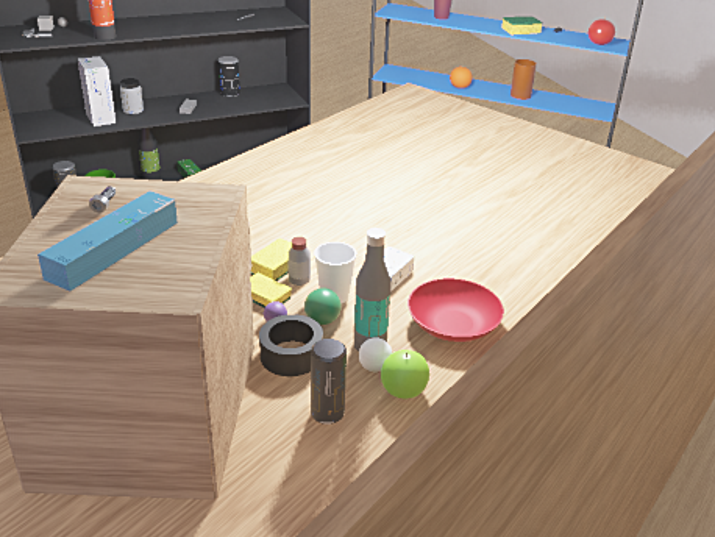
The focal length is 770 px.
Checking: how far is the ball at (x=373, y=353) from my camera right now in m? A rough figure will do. Approximately 1.3 m
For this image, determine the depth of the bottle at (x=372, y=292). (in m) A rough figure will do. Approximately 1.3 m
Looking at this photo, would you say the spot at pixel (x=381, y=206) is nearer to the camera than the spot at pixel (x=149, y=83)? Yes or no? Yes
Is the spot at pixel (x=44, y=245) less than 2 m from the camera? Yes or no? Yes
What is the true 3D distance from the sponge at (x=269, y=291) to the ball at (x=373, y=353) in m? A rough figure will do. Approximately 0.3 m
